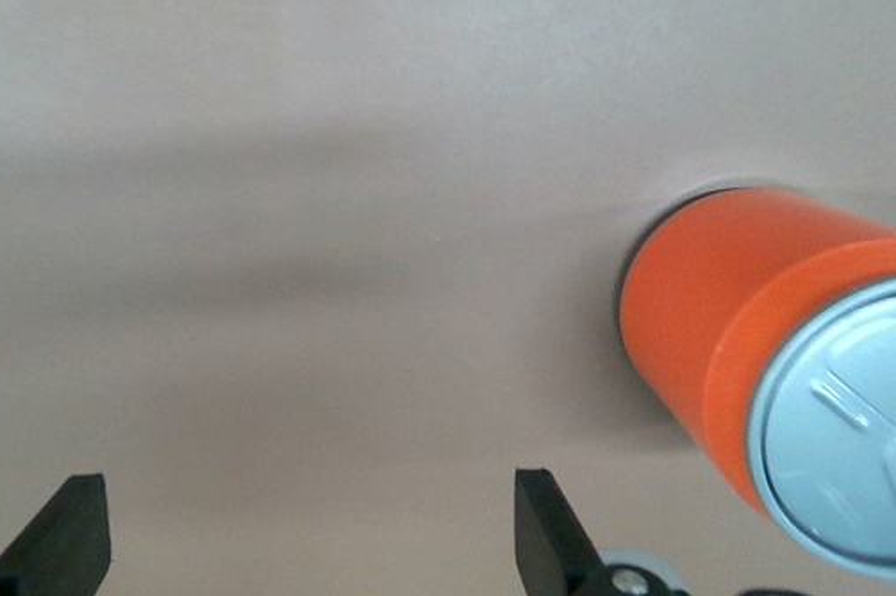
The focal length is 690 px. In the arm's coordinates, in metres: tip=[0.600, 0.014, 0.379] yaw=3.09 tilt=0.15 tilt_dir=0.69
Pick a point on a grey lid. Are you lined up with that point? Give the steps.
Grey lid: pixel (836, 439)
Going straight down, the gripper lands at: (393, 200)
Gap right in the image ≈ 0.229 m
Gap up in the image ≈ -0.081 m
Image right, in the arm's axes = (cos(yaw), sin(yaw)) = (cos(3.09), sin(3.09)) = (-0.999, 0.052)
Image up, in the arm's axes = (-sin(yaw), cos(yaw)) = (-0.052, -0.999)
Move = gap right × image right + gap up × image up = 0.229 × (-0.999, 0.052) + (-0.081) × (-0.052, -0.999) = (-0.225, 0.093) m
Target = tip + move = (0.600, 0.014) + (-0.225, 0.093) = (0.375, 0.107) m
Length of the move = √((-0.225)² + 0.093²) = 0.243 m
Lined up (within 0.02 m)? 0.243 ≥ 0.02, so no
